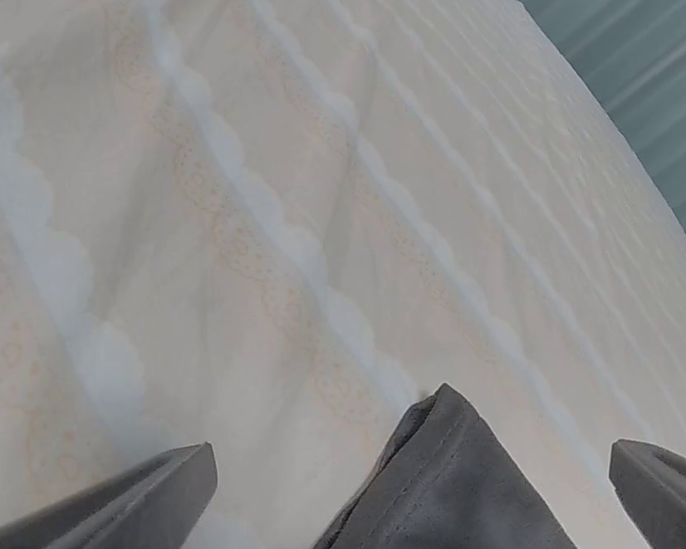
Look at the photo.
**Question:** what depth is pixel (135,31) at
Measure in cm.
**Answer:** Estimated at 15.5 centimeters.

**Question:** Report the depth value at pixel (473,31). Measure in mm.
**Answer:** Around 456 millimeters.

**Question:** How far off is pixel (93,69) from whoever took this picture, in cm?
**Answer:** Its depth is about 13.6 centimeters.

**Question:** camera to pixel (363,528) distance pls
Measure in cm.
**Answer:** About 11.5 centimeters.

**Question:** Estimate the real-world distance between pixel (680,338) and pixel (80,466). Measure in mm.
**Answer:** The distance is about 537 millimeters.

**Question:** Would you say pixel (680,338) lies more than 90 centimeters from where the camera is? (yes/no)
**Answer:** no

